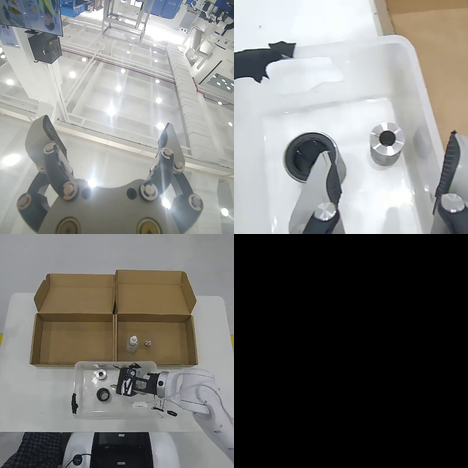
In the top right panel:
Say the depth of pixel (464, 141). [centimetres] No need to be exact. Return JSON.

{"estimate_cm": 10}

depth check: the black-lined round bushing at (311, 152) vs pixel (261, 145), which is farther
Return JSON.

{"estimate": "pixel (261, 145)"}

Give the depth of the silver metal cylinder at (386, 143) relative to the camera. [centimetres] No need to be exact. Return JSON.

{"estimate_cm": 25}

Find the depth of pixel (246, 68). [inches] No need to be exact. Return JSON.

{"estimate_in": 10}

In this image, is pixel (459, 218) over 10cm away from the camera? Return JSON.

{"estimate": false}

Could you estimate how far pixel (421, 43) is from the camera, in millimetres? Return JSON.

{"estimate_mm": 353}

